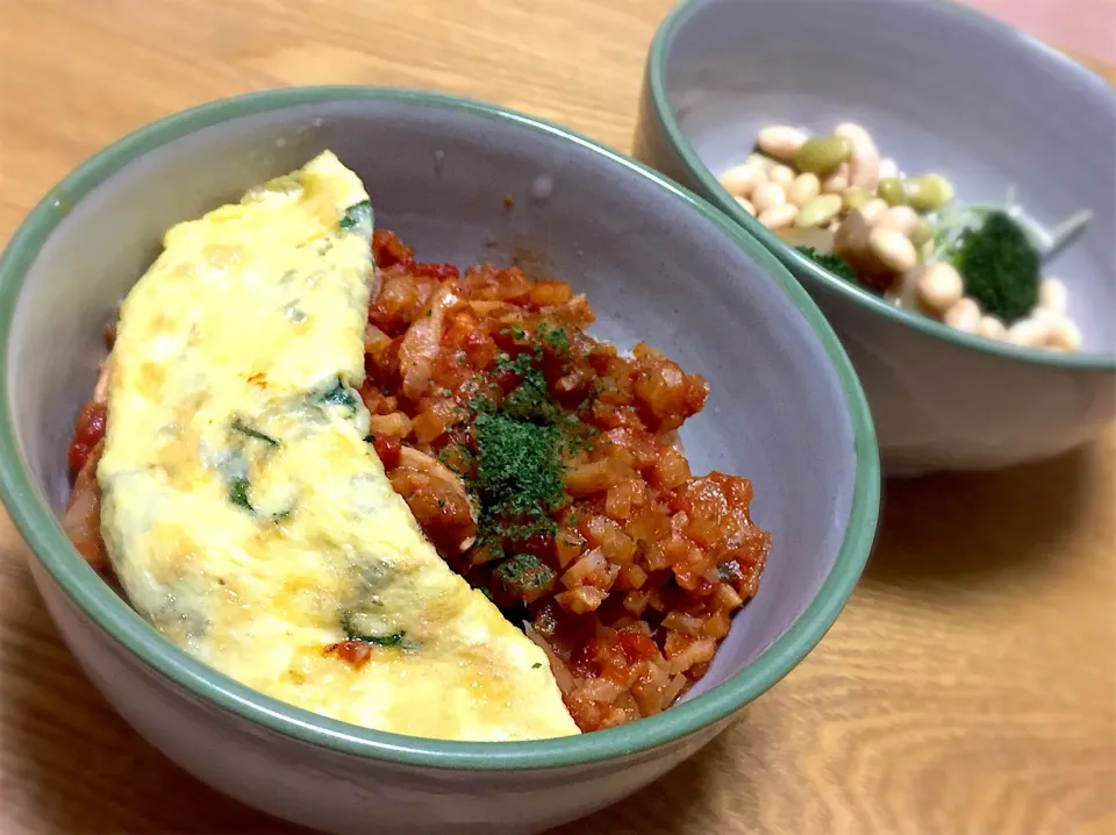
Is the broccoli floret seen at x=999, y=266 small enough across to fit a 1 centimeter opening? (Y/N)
N
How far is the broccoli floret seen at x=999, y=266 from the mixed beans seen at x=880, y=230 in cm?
4.4 centimeters
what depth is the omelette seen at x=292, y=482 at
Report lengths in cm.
25.2 centimeters
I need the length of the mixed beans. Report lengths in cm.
9.3 centimeters
